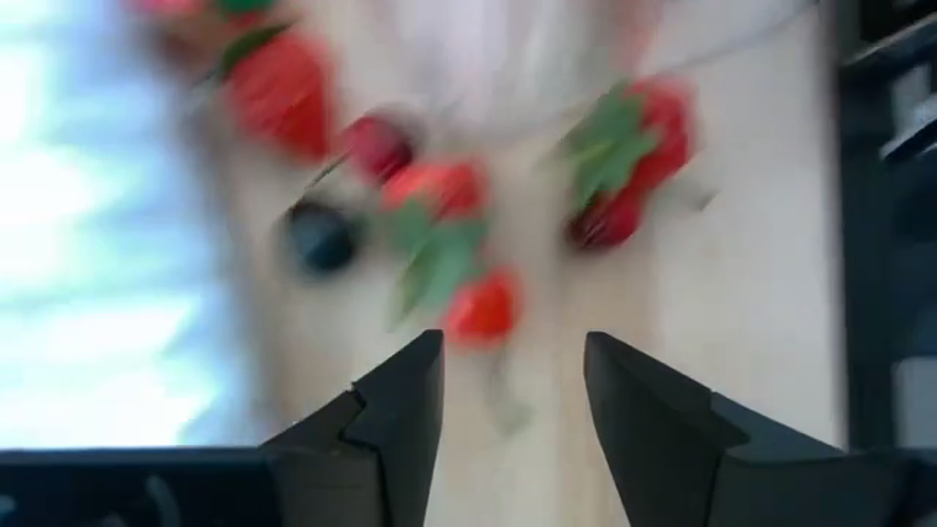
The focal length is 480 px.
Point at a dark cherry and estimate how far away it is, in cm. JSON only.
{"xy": [319, 227], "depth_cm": 13.4}
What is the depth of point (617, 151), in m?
0.134
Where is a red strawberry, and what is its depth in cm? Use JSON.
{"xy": [278, 72], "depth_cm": 12.5}
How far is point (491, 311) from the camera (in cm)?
13.4
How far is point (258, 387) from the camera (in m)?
0.135
